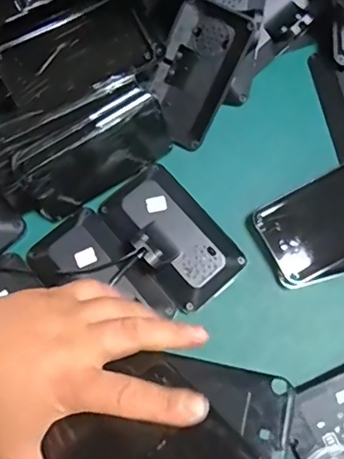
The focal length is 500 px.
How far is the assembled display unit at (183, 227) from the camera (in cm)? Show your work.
Edges: (127, 182), (220, 291)
Actual size ≈ 15.4 cm
Size in pixels = √((220 − 127)² + (291 − 182)²) = 143 px
Distance = focal length × actual size ÷ size in pixels = 500 × 15.4 ÷ 143 = 53.8 cm
